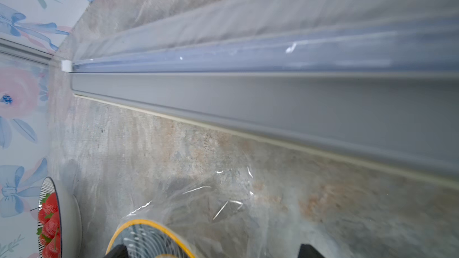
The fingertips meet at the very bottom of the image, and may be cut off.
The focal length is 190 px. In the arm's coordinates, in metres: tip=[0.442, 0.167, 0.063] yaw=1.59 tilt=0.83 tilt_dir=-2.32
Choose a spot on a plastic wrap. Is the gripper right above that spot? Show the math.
Plastic wrap: pixel (205, 212)
Going straight down, the gripper lands at: (260, 229)
Offset right in the image: about -0.054 m
Offset up in the image: about 0.003 m
Image right, in the arm's axes = (cos(yaw), sin(yaw)) = (cos(1.59), sin(1.59)) = (-0.019, 1.000)
Image up, in the arm's axes = (-sin(yaw), cos(yaw)) = (-1.000, -0.019)
Move = offset right * image right + offset up * image up = -0.054 * (-0.019, 1.000) + 0.003 * (-1.000, -0.019) = (-0.002, -0.054) m
New position = tip + move = (0.442, 0.167) + (-0.002, -0.054) = (0.440, 0.113) m
Length of the move = sqrt((-0.002)^2 + (-0.054)^2) = 0.054 m
Lined up (within 0.02 m)? 0.054 >= 0.02, so no
